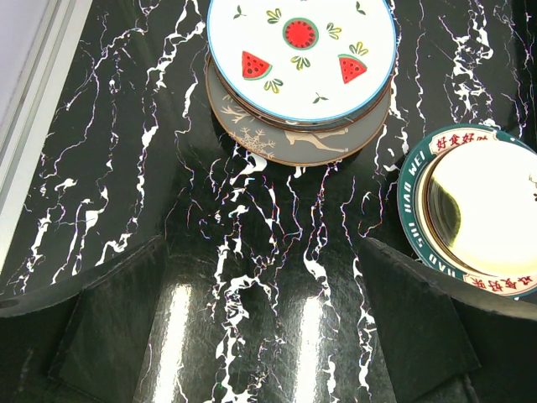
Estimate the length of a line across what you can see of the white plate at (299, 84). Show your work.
Physical span ≈ 19.3 cm
Opposite edges: (215, 60), (393, 60)
Apparent span = 393 - 215 = 178 px
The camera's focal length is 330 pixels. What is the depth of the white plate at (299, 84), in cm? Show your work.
Distance = focal length · physical span / apparent span = 330 · 19.3 / 178 = 35.8 cm
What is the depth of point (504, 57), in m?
0.444
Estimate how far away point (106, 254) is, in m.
0.337
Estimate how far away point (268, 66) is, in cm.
34.9
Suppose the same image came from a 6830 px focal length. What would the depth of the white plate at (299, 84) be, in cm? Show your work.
Distance = focal length · physical span / apparent span = 6830 · 19.3 / 178 = 740.6 cm
